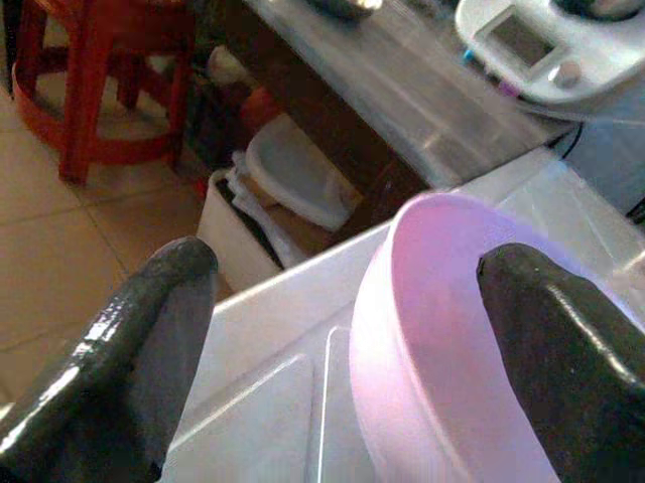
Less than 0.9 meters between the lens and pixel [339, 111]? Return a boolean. True
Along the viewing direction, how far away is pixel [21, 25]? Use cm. 88.9 centimeters.
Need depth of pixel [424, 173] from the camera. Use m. 0.335 meters.
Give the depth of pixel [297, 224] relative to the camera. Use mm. 829 millimeters.
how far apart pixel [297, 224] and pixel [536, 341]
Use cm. 75.9 centimeters.
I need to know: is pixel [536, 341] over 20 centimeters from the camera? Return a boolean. False
